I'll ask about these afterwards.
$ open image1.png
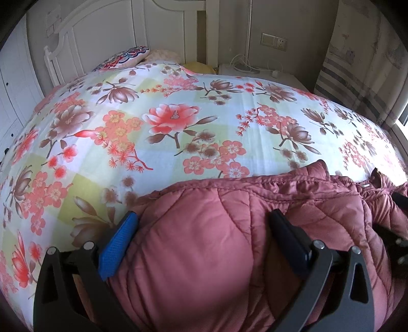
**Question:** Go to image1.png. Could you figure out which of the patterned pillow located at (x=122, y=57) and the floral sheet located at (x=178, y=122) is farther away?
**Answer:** the patterned pillow

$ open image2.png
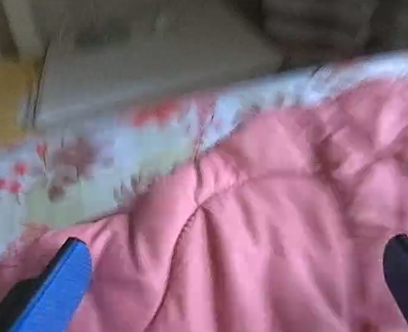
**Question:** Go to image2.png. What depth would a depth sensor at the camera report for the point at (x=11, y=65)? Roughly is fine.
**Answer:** around 35 inches

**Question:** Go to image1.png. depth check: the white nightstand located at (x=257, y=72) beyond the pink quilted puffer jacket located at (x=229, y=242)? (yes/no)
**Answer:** yes

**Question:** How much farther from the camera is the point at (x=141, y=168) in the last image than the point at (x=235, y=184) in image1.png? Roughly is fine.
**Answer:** 8 inches

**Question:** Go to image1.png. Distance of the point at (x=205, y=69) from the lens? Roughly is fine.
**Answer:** around 30 inches

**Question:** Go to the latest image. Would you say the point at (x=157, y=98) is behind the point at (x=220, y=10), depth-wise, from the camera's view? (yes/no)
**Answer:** no

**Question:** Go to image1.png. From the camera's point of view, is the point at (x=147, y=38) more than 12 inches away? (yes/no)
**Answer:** yes

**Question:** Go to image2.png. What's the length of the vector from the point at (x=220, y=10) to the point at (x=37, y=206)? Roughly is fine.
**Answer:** around 33 inches

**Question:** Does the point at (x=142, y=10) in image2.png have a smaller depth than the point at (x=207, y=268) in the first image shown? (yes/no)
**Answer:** no

